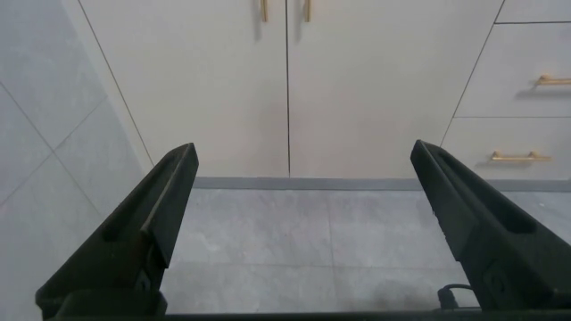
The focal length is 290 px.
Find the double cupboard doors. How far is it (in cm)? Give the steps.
Pixel: (224, 90)
Endpoints: (119, 89), (463, 89)
Size in the image = 463 − 119 = 344 px
Real size ≈ 83.4 cm
Depth = focal length × real size ÷ size in the image = 290 × 83.4 ÷ 344 = 70.3 cm
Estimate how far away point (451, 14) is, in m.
0.577
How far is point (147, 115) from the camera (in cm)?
75.7
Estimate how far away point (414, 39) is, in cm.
61.3
